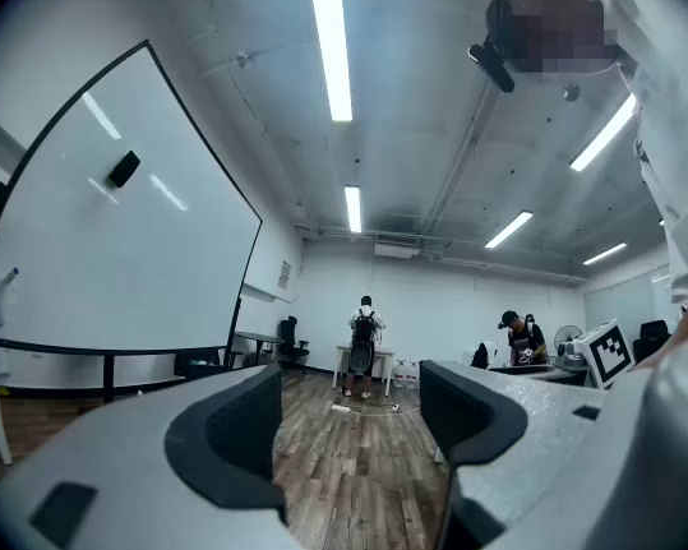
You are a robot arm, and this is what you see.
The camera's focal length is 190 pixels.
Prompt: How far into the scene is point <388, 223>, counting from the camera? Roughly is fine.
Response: 434cm

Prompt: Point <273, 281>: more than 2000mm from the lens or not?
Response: yep

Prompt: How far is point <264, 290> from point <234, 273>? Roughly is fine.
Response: 257cm

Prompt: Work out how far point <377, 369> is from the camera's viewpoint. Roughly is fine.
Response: 419cm

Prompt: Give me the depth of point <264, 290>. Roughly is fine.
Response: 357cm

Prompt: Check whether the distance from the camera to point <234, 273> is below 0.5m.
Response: nope

